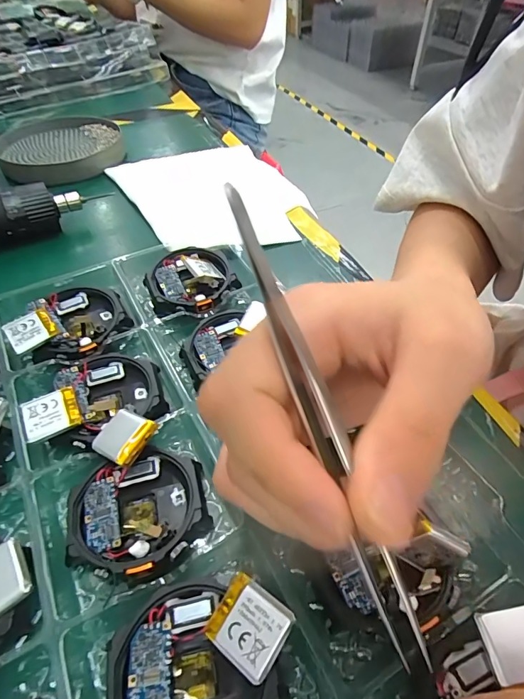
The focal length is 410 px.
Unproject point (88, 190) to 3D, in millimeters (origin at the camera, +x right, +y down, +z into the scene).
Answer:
(-156, -143, 371)

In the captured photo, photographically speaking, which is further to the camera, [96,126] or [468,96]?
[96,126]

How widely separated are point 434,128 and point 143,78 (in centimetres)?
45.4

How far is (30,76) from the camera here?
48.7 centimetres

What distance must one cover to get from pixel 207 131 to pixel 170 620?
0.45m

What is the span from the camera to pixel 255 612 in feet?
0.42

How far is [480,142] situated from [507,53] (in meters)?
0.04

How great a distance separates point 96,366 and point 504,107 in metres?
0.25

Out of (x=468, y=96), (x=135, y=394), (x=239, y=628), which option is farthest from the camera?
(x=468, y=96)

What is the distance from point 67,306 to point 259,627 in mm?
194

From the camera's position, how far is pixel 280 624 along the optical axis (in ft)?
0.41

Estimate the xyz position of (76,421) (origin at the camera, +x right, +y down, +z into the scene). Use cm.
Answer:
(-8.2, 3.2, 18.2)

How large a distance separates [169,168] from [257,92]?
0.58 meters

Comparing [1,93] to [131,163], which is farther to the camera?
[1,93]

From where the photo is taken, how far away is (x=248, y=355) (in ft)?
0.35

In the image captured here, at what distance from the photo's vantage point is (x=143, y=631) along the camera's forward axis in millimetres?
131

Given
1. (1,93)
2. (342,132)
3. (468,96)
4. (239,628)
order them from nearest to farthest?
(239,628) < (468,96) < (1,93) < (342,132)

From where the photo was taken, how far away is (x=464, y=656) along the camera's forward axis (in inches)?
5.06

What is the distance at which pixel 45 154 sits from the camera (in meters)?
0.39

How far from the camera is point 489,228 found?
24.7 cm

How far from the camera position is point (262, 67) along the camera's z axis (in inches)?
33.56

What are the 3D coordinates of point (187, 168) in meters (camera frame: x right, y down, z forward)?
(-0.074, -0.180, 0.413)
